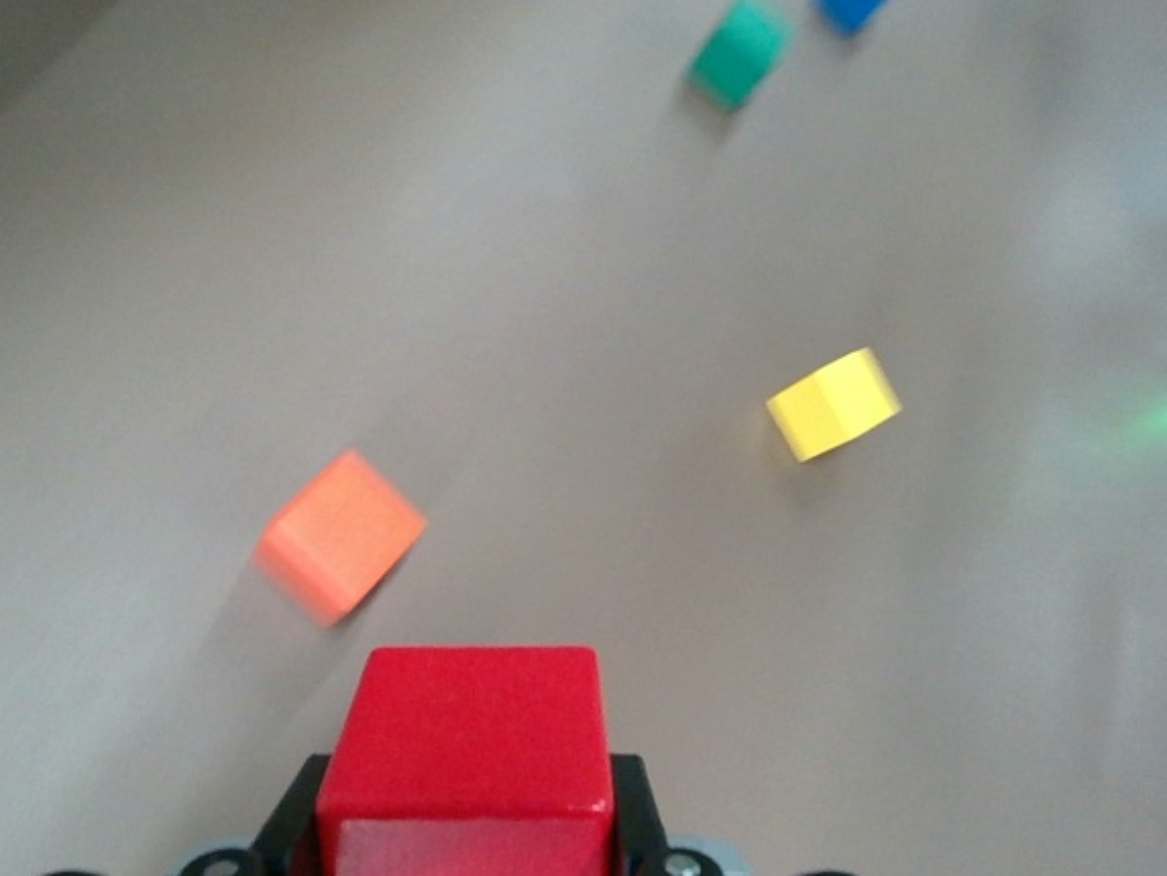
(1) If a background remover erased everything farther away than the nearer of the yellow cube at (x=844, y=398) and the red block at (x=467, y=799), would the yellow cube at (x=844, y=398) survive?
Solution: No
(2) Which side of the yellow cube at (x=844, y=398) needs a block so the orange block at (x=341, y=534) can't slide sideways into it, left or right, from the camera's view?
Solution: Left
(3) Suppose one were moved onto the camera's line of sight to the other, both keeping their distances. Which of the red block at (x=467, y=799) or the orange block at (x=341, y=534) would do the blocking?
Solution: The red block
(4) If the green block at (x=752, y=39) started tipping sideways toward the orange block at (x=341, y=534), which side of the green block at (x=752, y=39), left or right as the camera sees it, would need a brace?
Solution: Left
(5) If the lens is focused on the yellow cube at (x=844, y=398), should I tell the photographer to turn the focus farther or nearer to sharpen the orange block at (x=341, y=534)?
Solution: Nearer
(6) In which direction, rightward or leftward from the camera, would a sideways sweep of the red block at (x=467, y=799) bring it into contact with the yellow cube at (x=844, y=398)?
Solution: Rightward
